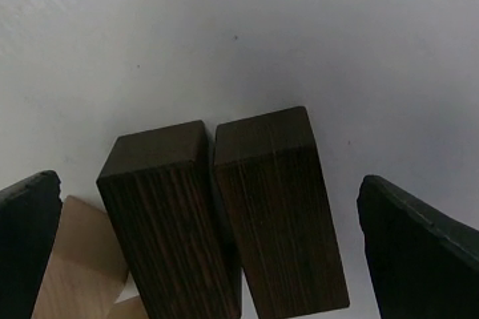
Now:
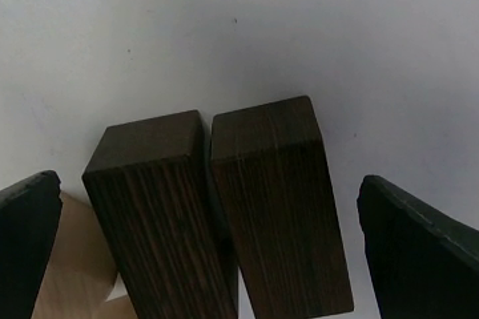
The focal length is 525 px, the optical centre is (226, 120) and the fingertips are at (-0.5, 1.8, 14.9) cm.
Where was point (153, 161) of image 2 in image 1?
[161, 166]
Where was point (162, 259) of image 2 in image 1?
[170, 258]
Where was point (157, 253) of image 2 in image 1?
[166, 252]
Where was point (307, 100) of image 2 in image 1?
[303, 110]
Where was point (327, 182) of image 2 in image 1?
[322, 186]
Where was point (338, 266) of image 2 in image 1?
[334, 265]
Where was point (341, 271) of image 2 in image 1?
[336, 270]
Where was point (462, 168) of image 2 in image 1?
[451, 171]
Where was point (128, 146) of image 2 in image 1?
[137, 154]
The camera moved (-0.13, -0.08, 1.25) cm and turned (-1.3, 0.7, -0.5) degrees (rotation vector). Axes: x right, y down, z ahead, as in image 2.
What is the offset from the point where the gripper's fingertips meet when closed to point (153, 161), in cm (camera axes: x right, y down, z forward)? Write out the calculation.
Match in image 1: (161, 166)
Lens distortion: small
With the camera's turn undone = (161, 166) rotated by (1.3, -0.7, 0.5) degrees = (154, 153)
Parallax in y = 153 - 161 = -8 px, too small to triangulate
Depth by eye: about 13.4 cm
Right of the camera = (x - centre x) * depth / focal length = (153 - 226) * 13.4 / 525 = -1.9 cm
Down from the camera = (y - centre y) * depth / focal length = (161 - 120) * 13.4 / 525 = 1.0 cm
Offset = (right, down, depth) - fingertips = (-1.9, 1.0, 13.4) - (-0.5, 1.8, 14.9) = (-1.4, -0.8, -1.5) cm
Between the fingers? maybe
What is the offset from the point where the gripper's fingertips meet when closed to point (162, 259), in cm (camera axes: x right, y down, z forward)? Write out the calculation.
Match in image 1: (170, 258)
Lens distortion: small
With the camera's turn undone = (170, 258) rotated by (1.3, -0.7, 0.5) degrees = (163, 245)
Parallax in y = 245 - 259 = -14 px
Pixels from centre = 245 - 120 = 125 px
Depth = (focal length * move down - pixels from centre * move ahead) / parallax = (525 * (-0.08) - 125 * 1.25) / (-14) = (-42 - 156.25) / (-14) = -198.25 / (-14) = 14.2 cm
Right of the camera = (x - centre x) * depth / focal length = (162 - 226) * 14.2 / 525 = -1.7 cm
Down from the camera = (y - centre y) * depth / focal length = (259 - 120) * 14.2 / 525 = 3.8 cm
Offset = (right, down, depth) - fingertips = (-1.7, 3.8, 14.2) - (-0.5, 1.8, 14.9) = (-1.2, 2.0, -0.7) cm
Between the fingers? yes
